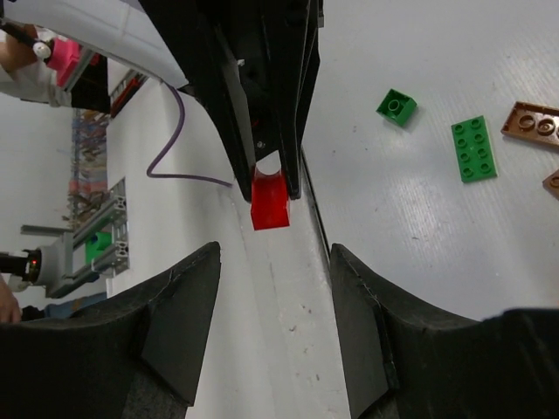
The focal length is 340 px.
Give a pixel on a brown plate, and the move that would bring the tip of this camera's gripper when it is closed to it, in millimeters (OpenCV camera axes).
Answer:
(534,125), offset (238, -96, 170)

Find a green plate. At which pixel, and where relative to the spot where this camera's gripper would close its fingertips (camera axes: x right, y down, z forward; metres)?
[473,148], offset (0.197, -0.079, 0.199)

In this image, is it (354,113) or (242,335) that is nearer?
(354,113)

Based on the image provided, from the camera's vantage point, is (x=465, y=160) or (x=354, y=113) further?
(x=354, y=113)

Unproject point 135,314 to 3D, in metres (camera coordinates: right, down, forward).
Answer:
(-0.032, 0.023, 0.073)

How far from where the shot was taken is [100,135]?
208.2cm

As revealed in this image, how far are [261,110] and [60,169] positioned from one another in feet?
6.89

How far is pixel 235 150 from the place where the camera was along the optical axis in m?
0.15

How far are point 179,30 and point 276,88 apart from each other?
0.04 metres

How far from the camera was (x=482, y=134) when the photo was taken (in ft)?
1.12

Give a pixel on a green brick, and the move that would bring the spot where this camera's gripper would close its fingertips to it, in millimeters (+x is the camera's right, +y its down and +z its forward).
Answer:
(396, 106), offset (134, -135, 248)

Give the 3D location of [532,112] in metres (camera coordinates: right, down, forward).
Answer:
(0.235, -0.091, 0.325)

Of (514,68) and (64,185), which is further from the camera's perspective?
(64,185)

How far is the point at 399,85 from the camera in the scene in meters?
0.42

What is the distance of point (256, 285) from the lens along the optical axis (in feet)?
1.74

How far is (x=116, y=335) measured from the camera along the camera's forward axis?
0.202 feet

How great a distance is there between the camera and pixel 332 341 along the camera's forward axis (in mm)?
421

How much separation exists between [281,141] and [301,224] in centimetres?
33.9

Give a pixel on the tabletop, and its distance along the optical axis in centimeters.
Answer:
(419, 253), 37.5 centimeters

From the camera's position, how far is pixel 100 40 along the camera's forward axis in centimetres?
38.9

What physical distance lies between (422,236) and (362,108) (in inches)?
7.29
